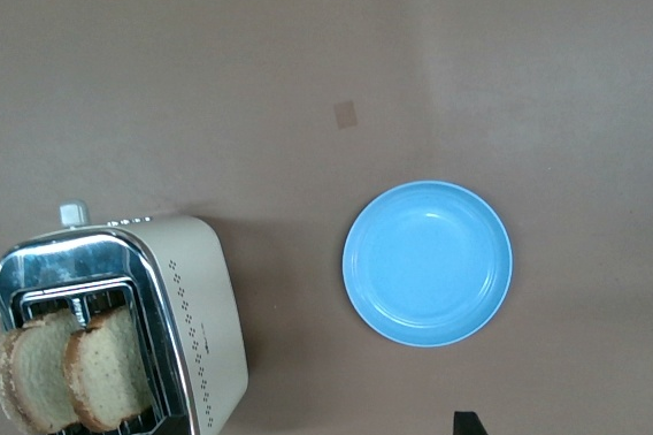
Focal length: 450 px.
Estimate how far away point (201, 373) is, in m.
0.426
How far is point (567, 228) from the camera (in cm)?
53.3
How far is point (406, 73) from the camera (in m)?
0.515
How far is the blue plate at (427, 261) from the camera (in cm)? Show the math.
Physical span ≈ 19.9 cm
Edge pixels: (343, 263), (512, 263)
Span in the image = 512 − 343 = 169 px
Depth = focal length × physical span / span in the image = 450 × 19.9 / 169 = 53.0 cm
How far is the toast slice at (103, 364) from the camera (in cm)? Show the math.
Physical span ≈ 9.3 cm
Edge pixels: (92, 320), (118, 425)
Span in the image = √((118 − 92)² + (425 − 320)²) = 108 px
Depth = focal length × physical span / span in the image = 450 × 9.3 / 108 = 38.8 cm
